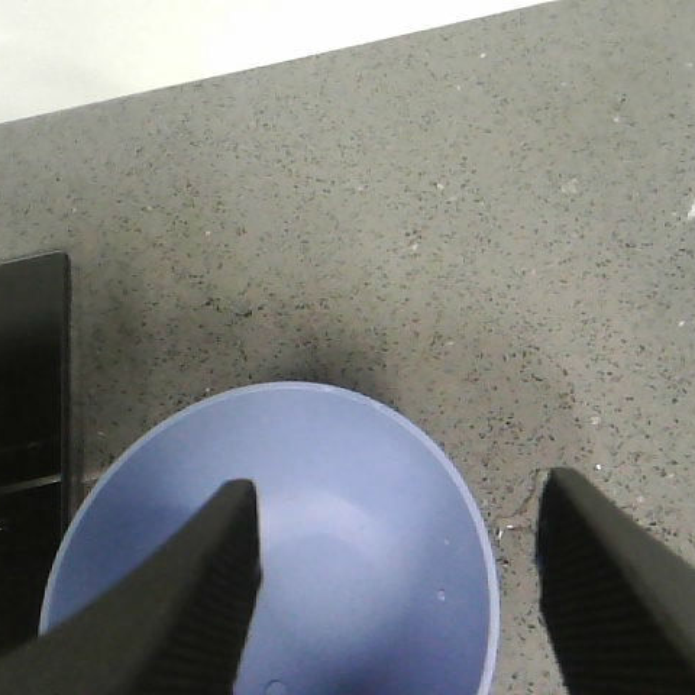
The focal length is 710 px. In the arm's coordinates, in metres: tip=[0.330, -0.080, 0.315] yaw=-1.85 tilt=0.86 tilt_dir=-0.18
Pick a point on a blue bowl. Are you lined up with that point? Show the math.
Blue bowl: pixel (377, 601)
Where the gripper would land, going straight down: (457, 627)
Offset right in the picture ≈ -0.034 m
Offset up in the picture ≈ 0.015 m
Picture right, in the arm's axes = (cos(yaw), sin(yaw)) = (cos(-1.85), sin(-1.85)) = (-0.276, -0.961)
Picture up, in the arm's axes = (-sin(yaw), cos(yaw)) = (0.961, -0.276)
Move = offset right × picture right + offset up × picture up = -0.034 × (-0.276, -0.961) + 0.015 × (0.961, -0.276) = (0.024, 0.029) m
Target = tip + move = (0.330, -0.080) + (0.024, 0.029) = (0.354, -0.051) m
Length of the move = √(0.024² + 0.029²) = 0.038 m
Lined up (within 0.02 m)? 0.038 ≥ 0.02, so no
